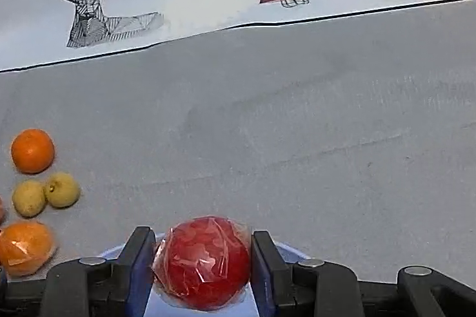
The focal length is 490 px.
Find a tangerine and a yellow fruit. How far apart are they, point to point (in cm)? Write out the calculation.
Tangerine: at (33, 147), depth ~ 38.2 cm
Yellow fruit: at (30, 200), depth ~ 34.5 cm
Gap across the image ~ 4.0 cm
Depth gap = 38.2 - 34.5 = 3.7 cm
Straight-line distance = sqrt(gap across the image**2 + depth gap**2) = sqrt(4.0**2 + 3.7**2) = 5.4 cm
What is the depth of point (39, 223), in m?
0.315
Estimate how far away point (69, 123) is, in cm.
43.7
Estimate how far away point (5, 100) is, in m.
0.487
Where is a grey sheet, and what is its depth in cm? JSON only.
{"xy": [385, 142], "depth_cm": 34.6}
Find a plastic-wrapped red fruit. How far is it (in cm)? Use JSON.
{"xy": [202, 264], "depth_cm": 13.0}
